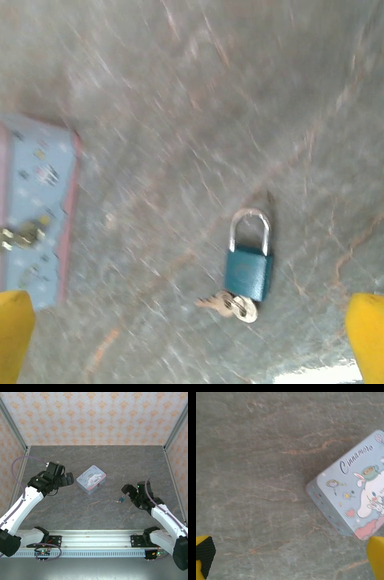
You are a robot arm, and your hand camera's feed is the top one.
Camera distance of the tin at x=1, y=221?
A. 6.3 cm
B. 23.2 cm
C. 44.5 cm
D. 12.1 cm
B

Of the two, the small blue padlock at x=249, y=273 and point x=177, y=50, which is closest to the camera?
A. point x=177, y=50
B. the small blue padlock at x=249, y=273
B

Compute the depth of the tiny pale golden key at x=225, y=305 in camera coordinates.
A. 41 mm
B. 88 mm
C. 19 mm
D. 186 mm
D

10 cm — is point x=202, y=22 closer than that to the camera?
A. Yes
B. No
B

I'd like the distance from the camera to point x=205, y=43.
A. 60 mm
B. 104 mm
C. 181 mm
C

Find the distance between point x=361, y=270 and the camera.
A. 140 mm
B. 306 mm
A

